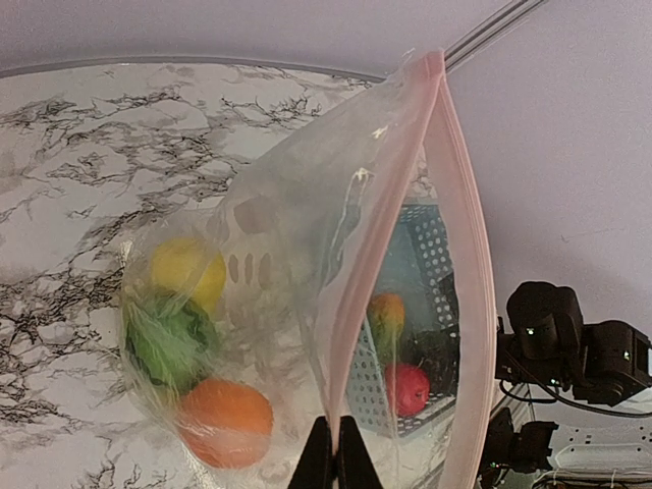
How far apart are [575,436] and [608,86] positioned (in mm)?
597

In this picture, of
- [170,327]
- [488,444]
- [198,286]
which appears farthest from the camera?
[488,444]

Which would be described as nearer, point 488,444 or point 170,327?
point 170,327

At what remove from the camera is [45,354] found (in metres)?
0.242

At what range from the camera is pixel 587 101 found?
469mm

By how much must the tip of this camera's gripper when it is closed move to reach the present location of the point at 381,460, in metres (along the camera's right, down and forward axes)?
(0.067, 0.234, 0.316)

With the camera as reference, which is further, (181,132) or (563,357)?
(181,132)

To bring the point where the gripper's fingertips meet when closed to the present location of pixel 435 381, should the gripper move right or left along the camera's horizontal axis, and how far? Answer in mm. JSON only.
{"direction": "right", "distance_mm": 136}

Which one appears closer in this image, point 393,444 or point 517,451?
point 393,444

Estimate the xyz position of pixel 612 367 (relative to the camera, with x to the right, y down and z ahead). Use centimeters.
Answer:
(26.7, 11.1, 23.9)

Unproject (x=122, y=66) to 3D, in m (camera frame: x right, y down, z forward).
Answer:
(-0.283, -0.249, 0.359)

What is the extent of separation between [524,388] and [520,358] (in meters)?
0.454

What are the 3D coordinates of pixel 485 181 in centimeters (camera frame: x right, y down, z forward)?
(32.9, -14.9, 68.0)

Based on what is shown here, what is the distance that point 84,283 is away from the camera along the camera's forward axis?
11.18 inches

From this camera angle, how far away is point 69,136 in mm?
305

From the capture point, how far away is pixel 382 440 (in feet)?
1.356

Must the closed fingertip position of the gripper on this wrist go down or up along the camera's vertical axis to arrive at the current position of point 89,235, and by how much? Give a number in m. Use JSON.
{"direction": "up", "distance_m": 0.069}

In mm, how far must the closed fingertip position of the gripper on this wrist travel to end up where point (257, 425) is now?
162

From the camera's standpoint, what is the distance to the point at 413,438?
440 mm

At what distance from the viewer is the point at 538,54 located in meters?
0.516

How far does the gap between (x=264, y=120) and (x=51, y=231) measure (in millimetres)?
319

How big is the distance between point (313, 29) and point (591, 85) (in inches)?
19.99

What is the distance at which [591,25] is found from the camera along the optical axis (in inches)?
16.30

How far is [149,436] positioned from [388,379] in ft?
0.947

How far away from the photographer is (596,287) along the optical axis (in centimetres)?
52.4

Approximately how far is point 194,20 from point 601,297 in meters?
0.829

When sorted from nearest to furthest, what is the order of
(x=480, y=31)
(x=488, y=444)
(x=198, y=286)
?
(x=198, y=286) → (x=488, y=444) → (x=480, y=31)
